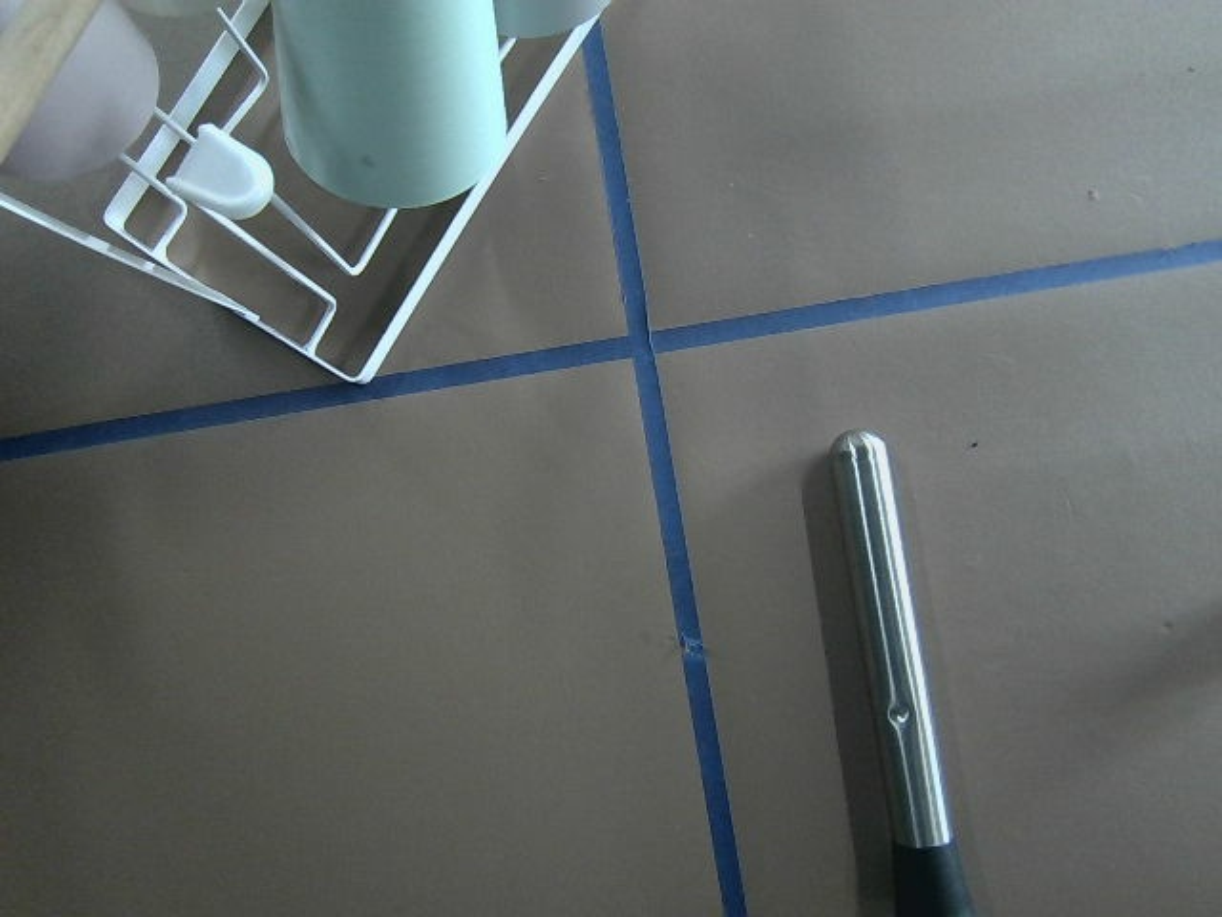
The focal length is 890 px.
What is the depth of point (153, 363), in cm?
38.9
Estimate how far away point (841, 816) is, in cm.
38.6
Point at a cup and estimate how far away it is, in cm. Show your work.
Location: (392, 94)
Endpoints: (281, 104), (505, 104)
Apparent span = 505 - 281 = 224 px
True span ~ 7.0 cm
Distance = focal length * true span / apparent span = 890 * 7.0 / 224 = 27.8 cm
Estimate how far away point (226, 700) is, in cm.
38.7
